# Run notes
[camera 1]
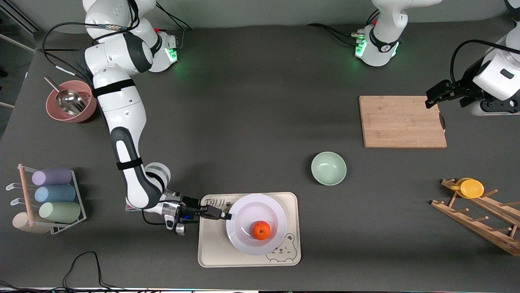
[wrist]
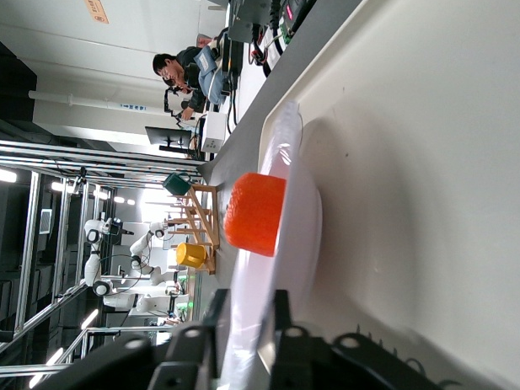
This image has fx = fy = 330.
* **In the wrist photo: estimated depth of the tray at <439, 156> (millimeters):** 126
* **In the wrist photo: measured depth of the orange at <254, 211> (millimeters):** 223
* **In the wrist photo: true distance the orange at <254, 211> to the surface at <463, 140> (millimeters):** 136
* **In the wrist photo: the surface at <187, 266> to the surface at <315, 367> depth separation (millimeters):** 847
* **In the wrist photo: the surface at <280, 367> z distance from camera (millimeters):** 91
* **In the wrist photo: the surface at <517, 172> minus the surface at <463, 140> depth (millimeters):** -20
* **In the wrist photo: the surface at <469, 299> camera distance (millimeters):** 106
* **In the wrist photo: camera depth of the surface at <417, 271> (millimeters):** 130
